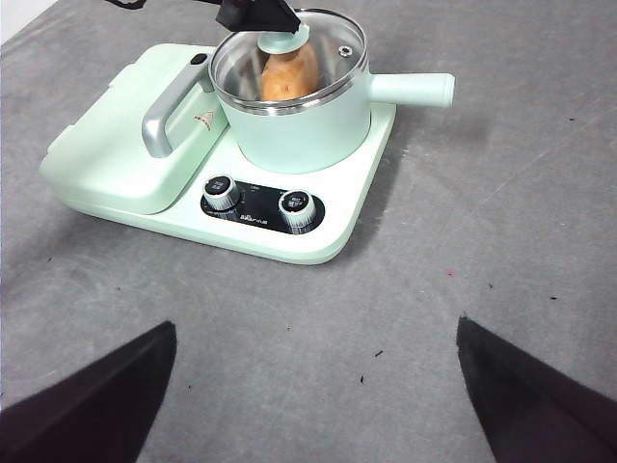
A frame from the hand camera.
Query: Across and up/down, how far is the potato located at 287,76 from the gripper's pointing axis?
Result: Move the gripper 28 mm to the left and 58 mm up.
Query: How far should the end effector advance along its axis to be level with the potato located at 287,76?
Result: Roughly 342 mm ahead of the tips.
